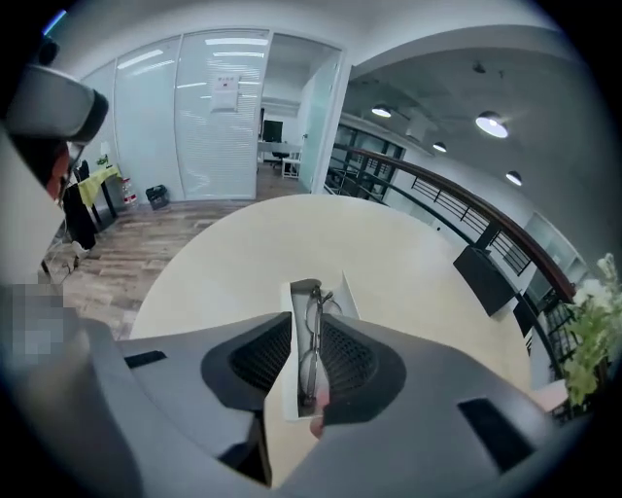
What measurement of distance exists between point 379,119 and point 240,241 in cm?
491.6

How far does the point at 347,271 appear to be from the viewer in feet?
0.862

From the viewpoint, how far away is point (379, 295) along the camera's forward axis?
0.232 m

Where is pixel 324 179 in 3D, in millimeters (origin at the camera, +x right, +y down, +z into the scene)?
(212, -921, 1983)

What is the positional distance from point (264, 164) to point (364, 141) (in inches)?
134.60

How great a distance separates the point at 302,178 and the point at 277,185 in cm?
52.1

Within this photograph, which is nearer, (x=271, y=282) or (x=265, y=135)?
(x=271, y=282)

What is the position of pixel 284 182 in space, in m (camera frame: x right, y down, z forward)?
(-0.509, -1.258, 2.836)

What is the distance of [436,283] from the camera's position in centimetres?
27.2

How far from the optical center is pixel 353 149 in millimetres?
1466

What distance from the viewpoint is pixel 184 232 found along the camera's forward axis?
1.262 m

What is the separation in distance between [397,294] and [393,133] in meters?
5.137

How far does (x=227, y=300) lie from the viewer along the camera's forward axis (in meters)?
0.181

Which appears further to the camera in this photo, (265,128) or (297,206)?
(265,128)

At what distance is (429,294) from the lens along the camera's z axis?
0.246 meters

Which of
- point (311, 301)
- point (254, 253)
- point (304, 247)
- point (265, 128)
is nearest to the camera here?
point (311, 301)

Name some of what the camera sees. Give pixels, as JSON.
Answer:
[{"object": "case", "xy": [345, 293]}]

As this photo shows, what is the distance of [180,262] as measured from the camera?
20.5 cm
